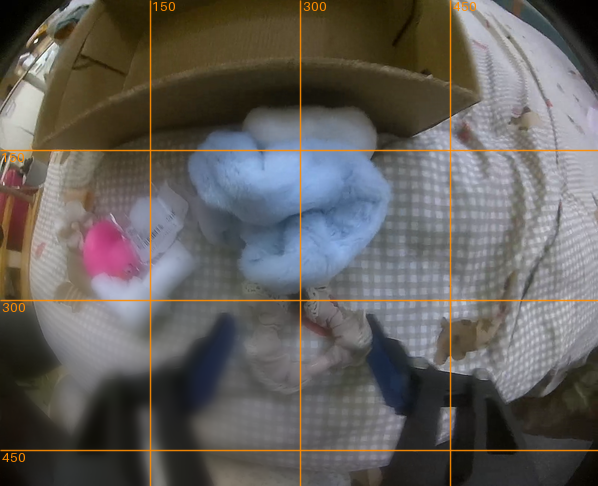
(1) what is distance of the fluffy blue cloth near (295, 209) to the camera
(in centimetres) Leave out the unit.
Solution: 8
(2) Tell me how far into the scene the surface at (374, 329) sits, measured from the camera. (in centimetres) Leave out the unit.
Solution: 10
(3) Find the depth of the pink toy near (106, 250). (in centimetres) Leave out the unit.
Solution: 11
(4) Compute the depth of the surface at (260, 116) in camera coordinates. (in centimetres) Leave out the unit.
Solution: 8
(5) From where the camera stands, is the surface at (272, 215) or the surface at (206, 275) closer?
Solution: surface at (272, 215)
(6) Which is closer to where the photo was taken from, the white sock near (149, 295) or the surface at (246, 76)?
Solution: surface at (246, 76)
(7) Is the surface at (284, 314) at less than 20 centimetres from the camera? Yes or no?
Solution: yes
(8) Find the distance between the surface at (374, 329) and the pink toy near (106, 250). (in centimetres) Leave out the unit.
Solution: 17
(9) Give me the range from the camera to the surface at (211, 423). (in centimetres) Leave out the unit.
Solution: 11
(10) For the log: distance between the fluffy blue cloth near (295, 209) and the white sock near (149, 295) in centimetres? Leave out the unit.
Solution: 10
